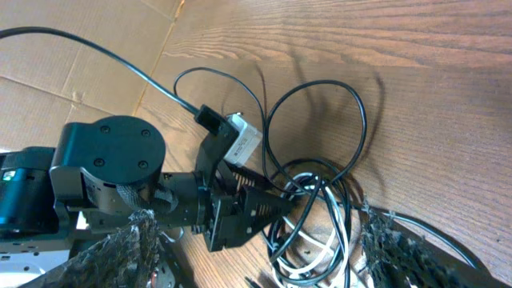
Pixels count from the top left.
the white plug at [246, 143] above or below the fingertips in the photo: above
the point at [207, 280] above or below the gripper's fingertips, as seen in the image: below
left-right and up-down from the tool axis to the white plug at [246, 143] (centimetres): left by 1, down by 4
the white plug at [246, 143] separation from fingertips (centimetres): 16
